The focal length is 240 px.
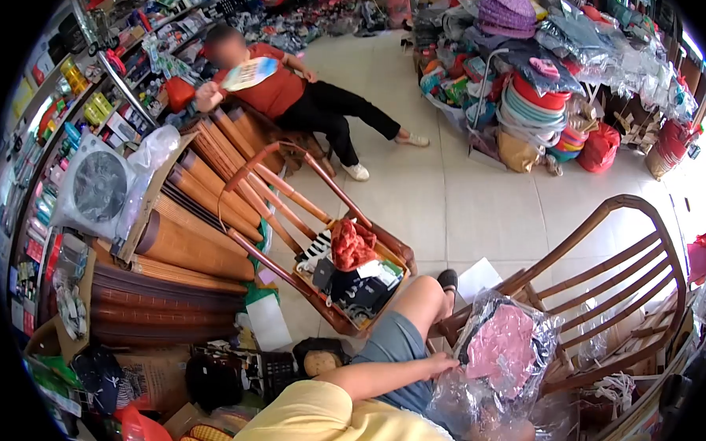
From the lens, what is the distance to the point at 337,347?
94.0 centimetres

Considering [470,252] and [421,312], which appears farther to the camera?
[470,252]

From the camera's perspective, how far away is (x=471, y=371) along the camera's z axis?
18.68 inches

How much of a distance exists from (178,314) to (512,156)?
1.846 m

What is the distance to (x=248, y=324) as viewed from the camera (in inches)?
44.75

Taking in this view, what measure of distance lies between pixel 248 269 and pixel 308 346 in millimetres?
569

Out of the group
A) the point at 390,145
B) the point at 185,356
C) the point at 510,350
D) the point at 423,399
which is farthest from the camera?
the point at 390,145

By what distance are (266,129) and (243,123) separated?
0.477 ft

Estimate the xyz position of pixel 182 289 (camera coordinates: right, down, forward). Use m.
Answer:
(-0.760, 0.304, 0.850)

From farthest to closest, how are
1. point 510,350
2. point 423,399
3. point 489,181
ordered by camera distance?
point 489,181, point 510,350, point 423,399

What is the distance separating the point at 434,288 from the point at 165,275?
1.027m

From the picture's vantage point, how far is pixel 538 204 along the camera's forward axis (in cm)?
106.2

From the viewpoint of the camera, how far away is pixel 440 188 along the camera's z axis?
4.187 feet

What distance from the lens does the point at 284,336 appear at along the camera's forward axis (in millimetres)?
1058

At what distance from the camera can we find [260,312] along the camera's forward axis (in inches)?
44.54

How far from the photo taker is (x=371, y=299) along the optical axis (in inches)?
28.29

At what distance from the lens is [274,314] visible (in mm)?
1110

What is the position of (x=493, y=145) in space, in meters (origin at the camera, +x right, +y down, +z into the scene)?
(0.807, -0.437, 1.181)

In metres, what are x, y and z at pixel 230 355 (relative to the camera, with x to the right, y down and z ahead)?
(-0.511, 0.553, 0.791)

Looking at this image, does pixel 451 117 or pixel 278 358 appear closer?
pixel 278 358

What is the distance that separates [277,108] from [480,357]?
140.7 centimetres

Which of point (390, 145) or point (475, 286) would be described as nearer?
point (475, 286)

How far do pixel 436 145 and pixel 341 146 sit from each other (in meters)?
0.621
